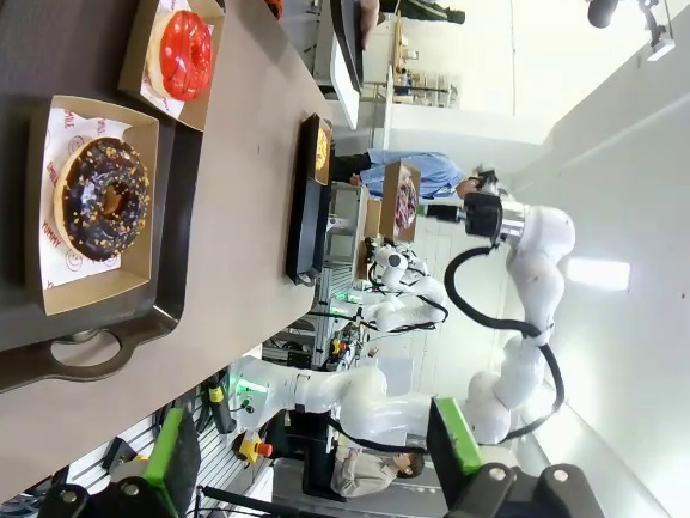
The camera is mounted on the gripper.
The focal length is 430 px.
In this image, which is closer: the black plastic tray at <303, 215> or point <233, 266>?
Point <233, 266>.

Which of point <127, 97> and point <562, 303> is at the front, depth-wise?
Point <127, 97>.

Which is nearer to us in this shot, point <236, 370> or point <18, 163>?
Point <18, 163>.

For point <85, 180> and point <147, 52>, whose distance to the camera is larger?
Point <147, 52>.

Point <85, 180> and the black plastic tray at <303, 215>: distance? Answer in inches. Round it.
28 inches.

